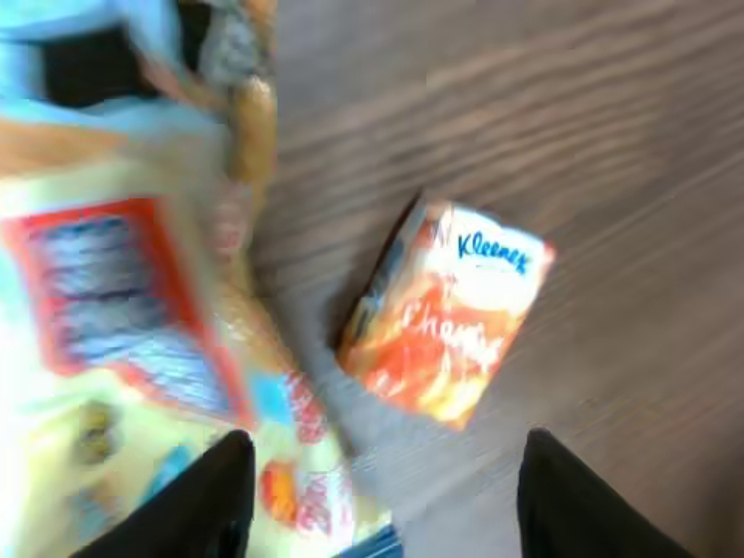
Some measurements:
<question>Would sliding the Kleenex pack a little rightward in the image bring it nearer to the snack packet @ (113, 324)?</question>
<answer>No.</answer>
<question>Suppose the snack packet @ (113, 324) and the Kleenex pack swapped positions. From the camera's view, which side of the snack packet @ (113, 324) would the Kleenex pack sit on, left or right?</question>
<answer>Left.</answer>
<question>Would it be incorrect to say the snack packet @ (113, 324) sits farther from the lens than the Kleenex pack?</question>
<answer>Yes.</answer>
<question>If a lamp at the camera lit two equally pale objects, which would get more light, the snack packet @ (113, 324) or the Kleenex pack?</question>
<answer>The snack packet.</answer>
